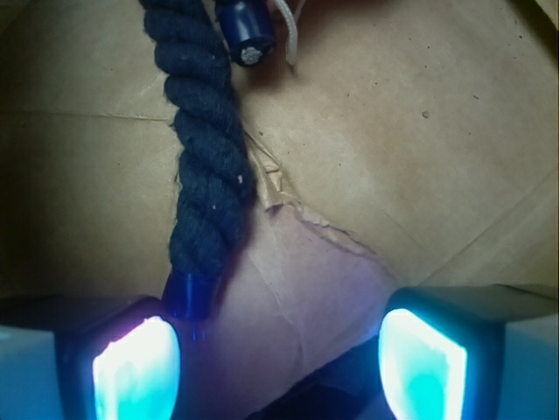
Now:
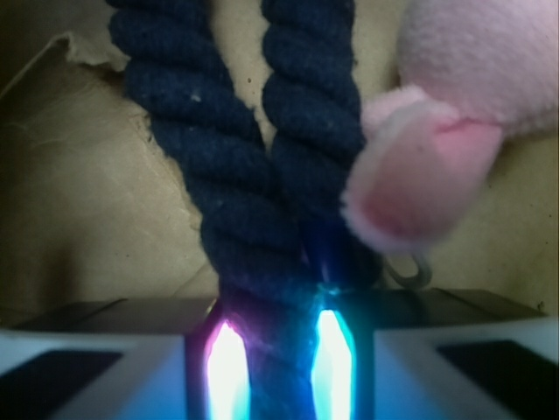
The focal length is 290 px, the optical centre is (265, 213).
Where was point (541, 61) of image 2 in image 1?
out of view
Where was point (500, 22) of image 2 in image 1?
out of view
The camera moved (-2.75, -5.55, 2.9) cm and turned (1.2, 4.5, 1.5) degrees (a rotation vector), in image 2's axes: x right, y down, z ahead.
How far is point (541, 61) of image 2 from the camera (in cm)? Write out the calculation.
Match in image 1: out of view, so can't triangulate
Estimated depth ≈ 3.5 cm
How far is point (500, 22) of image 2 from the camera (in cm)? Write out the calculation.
Match in image 1: out of view, so can't triangulate
Estimated depth ≈ 3.6 cm
